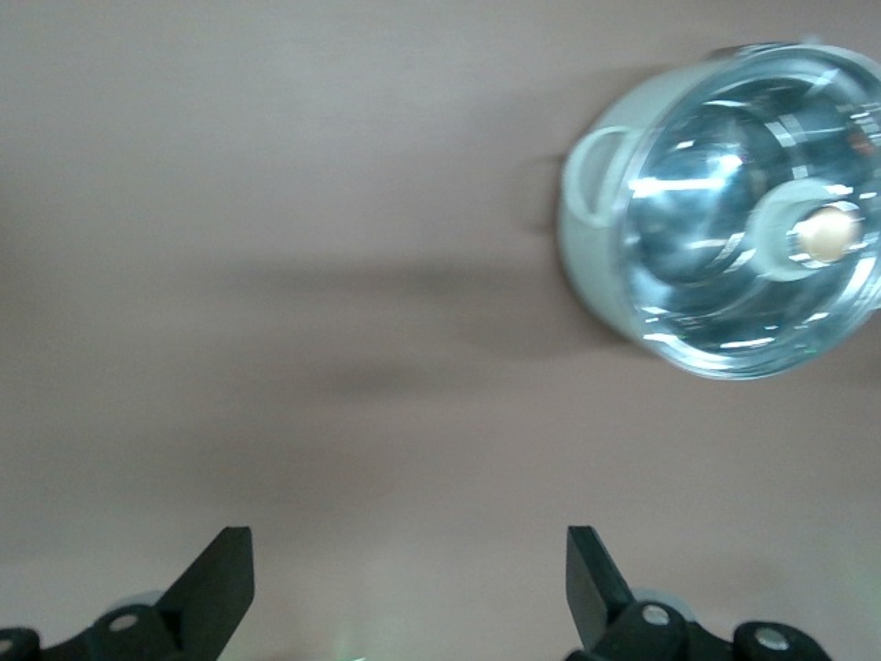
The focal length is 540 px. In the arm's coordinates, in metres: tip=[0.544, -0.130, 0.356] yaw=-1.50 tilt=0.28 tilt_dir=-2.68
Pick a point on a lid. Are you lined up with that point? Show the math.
Lid: pixel (763, 141)
Going straight down, the gripper lands at: (391, 274)
Offset right in the image ≈ 0.313 m
Offset up in the image ≈ 0.112 m
Image right, in the arm's axes = (cos(yaw), sin(yaw)) = (cos(-1.50), sin(-1.50)) = (0.071, -0.997)
Image up, in the arm's axes = (-sin(yaw), cos(yaw)) = (0.997, 0.071)
Move = offset right · image right + offset up · image up = 0.313 · (0.071, -0.997) + 0.112 · (0.997, 0.071) = (0.134, -0.304) m
Target = tip + move = (0.544, -0.130) + (0.134, -0.304) = (0.678, -0.434) m
Length of the move = √(0.134² + (-0.304)²) = 0.332 m
Lined up (within 0.02 m)? 0.332 ≥ 0.02, so no
